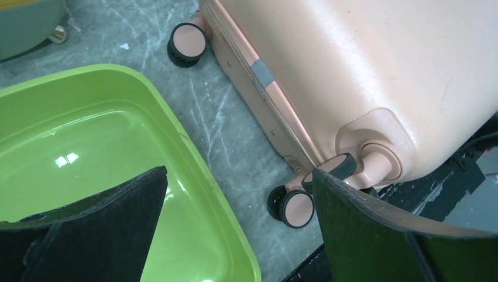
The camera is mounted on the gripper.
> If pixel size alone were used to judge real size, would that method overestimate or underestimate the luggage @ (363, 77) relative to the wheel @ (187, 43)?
overestimate
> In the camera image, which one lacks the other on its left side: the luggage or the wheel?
the wheel
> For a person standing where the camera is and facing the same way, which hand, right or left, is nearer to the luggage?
right
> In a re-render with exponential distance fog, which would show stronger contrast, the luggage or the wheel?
the luggage
